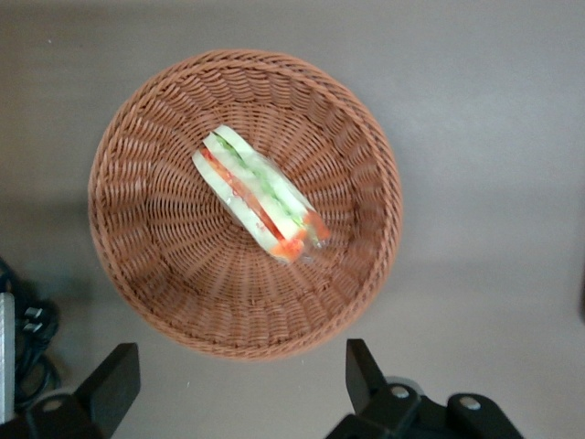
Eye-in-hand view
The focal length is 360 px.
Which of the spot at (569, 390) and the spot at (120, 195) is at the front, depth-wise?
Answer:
the spot at (120, 195)
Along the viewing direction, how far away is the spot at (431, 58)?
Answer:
36 centimeters
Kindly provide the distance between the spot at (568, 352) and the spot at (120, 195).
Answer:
53 centimeters
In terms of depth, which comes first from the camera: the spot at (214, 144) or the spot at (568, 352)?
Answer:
the spot at (214, 144)
